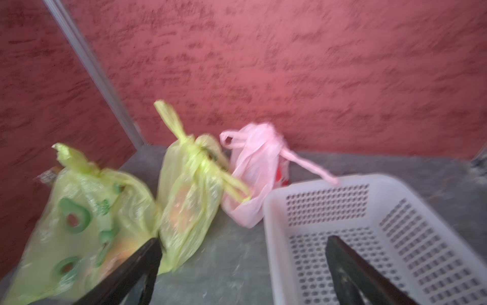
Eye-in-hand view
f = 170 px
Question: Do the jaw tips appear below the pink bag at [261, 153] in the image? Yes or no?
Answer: Yes.

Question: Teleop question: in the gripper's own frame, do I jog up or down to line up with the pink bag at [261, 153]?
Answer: Down.

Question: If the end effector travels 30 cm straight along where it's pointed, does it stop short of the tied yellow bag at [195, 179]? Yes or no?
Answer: No.

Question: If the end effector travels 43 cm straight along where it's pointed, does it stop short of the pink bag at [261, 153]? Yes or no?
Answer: No.

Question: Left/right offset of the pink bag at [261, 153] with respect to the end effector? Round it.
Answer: 4 cm to the right.

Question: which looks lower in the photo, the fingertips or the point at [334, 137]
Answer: The fingertips.

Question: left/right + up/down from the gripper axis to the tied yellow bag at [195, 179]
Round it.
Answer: 9 cm to the left / 12 cm down.

